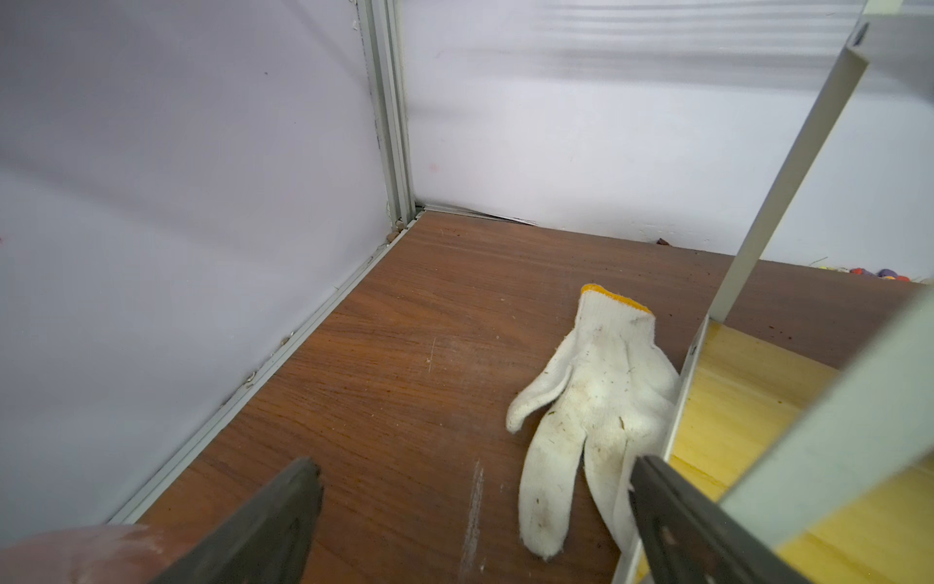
> Which side of the fingers is the soiled white glove @ (x=596, y=404) on, and how far over?
right: 8.3 cm
> What's the remaining forward stroke to the soiled white glove @ (x=596, y=404)?
10.0 cm
